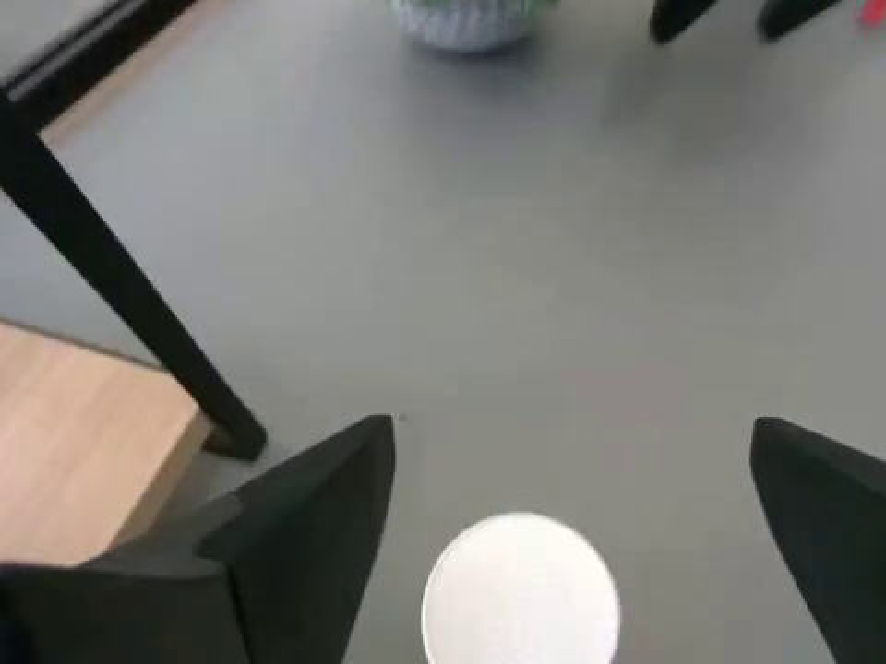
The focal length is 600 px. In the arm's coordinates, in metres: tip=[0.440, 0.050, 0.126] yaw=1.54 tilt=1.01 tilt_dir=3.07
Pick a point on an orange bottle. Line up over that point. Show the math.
Orange bottle: at (521, 591)
Going straight down, the gripper lands at: (553, 530)
Error right in the image ≈ -0.008 m
Error up in the image ≈ -0.014 m
Image right, in the arm's axes = (cos(yaw), sin(yaw)) = (cos(1.54), sin(1.54)) = (0.031, 1.000)
Image up, in the arm's axes = (-sin(yaw), cos(yaw)) = (-1.000, 0.031)
Move = error right × image right + error up × image up = -0.008 × (0.031, 1.000) + (-0.014) × (-1.000, 0.031) = (0.014, -0.008) m
Goal = tip + move = (0.440, 0.050) + (0.014, -0.008) = (0.454, 0.042) m
Distance to move = √(0.014² + (-0.008)²) = 0.016 m
Already lined up (within 0.02 m)? 0.016 < 0.02, so yes
